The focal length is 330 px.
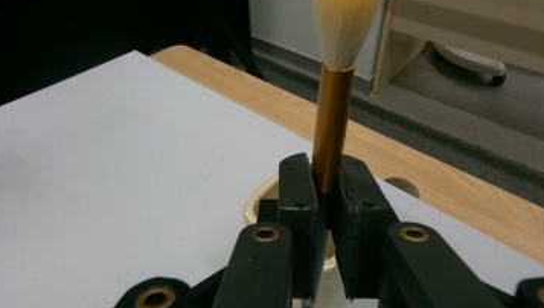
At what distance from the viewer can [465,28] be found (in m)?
1.161

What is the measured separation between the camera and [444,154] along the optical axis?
1.347m

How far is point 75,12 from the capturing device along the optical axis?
1085mm

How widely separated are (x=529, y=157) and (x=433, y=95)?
0.503 metres

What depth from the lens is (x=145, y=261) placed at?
0.324 metres

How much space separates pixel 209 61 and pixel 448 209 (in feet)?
1.605

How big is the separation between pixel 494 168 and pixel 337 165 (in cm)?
146.0

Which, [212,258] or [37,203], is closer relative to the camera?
[212,258]

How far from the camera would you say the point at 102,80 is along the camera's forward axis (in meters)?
0.576

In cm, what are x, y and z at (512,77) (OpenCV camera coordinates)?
(126.1, -40.4, 166.2)

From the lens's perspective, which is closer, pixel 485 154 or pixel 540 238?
pixel 540 238

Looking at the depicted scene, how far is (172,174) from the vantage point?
40.8cm

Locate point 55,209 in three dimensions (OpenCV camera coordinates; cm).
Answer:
(-23.9, 6.2, 37.7)

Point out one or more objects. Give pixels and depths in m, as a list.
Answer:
- brush [332,122]: 0.084 m

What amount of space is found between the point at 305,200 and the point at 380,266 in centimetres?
2.4

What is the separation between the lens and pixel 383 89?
1627 millimetres

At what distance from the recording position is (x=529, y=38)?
1045 millimetres

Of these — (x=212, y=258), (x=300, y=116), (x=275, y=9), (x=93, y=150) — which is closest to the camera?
(x=212, y=258)
